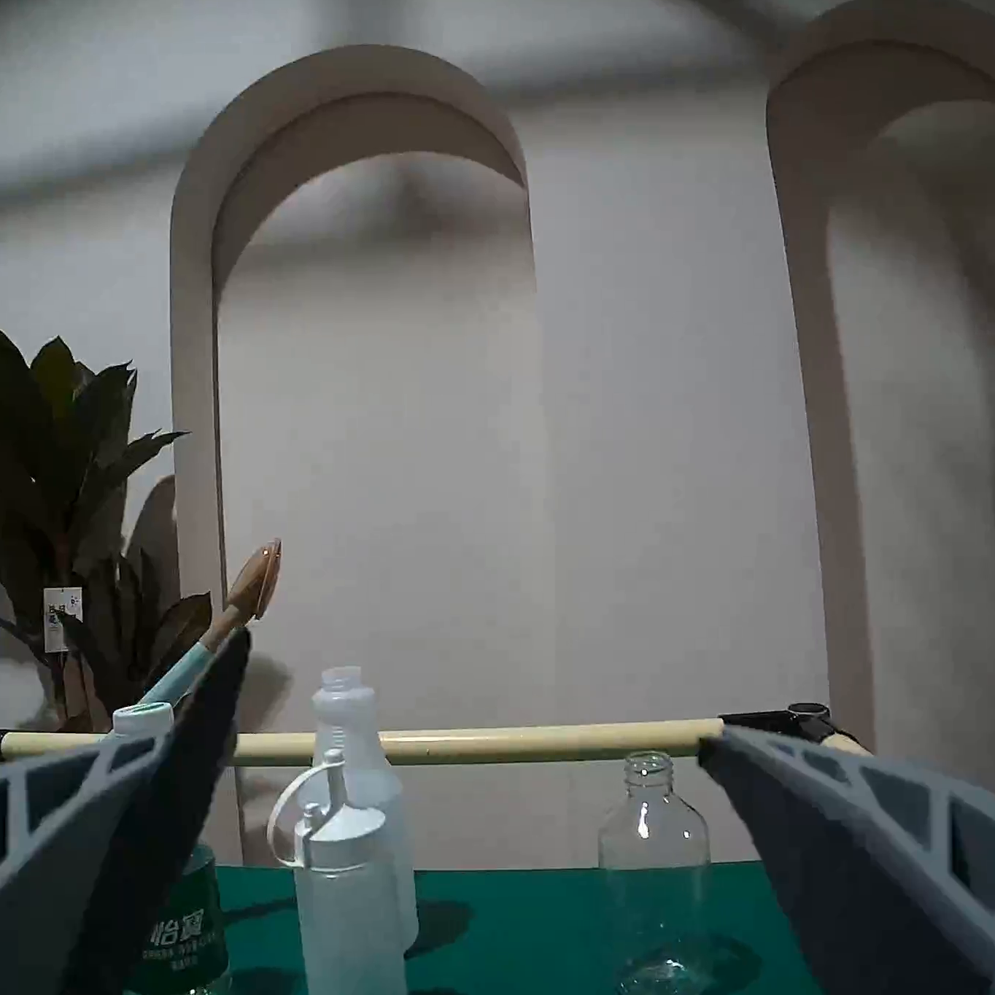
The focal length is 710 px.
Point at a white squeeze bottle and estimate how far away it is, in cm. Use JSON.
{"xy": [345, 872], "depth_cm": 33.8}
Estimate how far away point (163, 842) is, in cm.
8.8
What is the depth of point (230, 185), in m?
1.709
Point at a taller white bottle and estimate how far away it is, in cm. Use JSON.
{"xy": [345, 701], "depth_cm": 45.2}
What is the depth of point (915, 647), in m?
1.459
